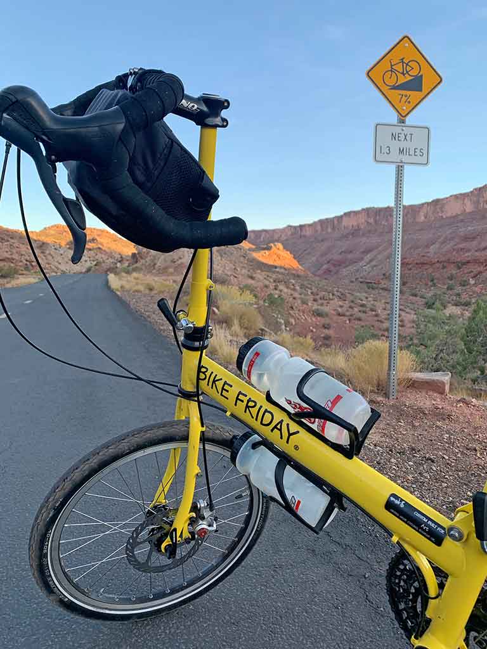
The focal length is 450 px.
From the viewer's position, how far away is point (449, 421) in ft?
13.5

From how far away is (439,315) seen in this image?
18.6m

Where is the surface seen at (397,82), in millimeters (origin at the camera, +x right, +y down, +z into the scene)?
(1439, -2260, 4215)

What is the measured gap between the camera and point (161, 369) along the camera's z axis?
19.4 ft

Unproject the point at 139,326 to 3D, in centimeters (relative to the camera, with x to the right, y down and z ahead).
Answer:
(-218, 5, 951)

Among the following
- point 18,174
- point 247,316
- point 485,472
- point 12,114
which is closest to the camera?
point 12,114

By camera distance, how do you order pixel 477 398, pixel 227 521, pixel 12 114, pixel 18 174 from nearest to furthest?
pixel 12 114, pixel 18 174, pixel 227 521, pixel 477 398

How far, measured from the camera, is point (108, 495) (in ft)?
9.28

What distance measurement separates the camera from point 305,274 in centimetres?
6297

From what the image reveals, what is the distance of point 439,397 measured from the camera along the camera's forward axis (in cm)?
477

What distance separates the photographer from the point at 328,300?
28.3 metres

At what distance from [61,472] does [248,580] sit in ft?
5.50

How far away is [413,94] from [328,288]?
35677 mm

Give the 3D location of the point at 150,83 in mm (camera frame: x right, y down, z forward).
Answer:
(-254, -659, 1239)

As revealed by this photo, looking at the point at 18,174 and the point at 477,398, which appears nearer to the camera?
the point at 18,174

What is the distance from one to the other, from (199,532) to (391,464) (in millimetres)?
1872

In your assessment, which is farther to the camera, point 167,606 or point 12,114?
point 167,606

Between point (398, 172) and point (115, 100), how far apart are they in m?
3.72

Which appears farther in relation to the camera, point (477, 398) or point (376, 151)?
point (477, 398)

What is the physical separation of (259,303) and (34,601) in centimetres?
1669

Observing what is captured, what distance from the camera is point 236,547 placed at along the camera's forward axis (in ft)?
6.70

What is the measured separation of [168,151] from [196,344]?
72cm

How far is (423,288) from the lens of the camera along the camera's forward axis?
47.7 m
